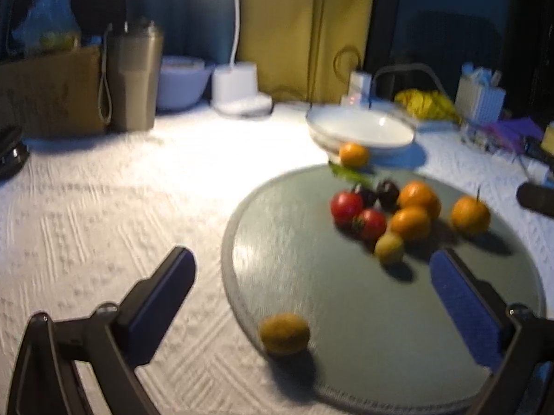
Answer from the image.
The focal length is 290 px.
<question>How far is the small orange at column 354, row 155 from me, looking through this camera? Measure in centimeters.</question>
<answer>34.8 cm</answer>
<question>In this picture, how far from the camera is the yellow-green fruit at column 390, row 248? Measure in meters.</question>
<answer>0.211 m</answer>
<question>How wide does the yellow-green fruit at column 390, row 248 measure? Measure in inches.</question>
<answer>0.9 in</answer>
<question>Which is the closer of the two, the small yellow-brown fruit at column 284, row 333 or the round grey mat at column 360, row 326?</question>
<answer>the small yellow-brown fruit</answer>
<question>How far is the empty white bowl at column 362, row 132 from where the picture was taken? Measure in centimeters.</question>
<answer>47.7 cm</answer>
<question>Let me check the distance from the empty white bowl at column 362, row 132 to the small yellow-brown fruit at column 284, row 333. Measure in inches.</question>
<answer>15.3 in</answer>
